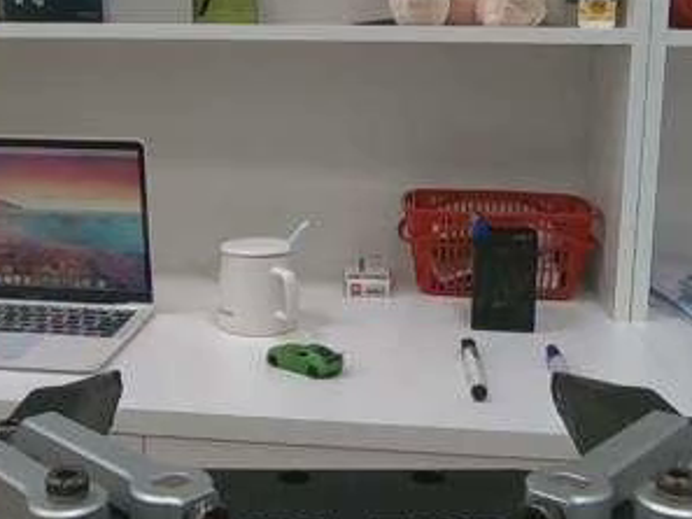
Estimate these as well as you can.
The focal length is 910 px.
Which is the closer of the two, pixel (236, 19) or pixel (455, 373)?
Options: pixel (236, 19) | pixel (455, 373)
pixel (455, 373)
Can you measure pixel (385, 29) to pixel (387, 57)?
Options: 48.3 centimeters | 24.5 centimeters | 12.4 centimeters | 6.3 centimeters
24.5 centimeters
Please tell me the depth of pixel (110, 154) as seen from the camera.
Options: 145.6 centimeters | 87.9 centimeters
87.9 centimeters
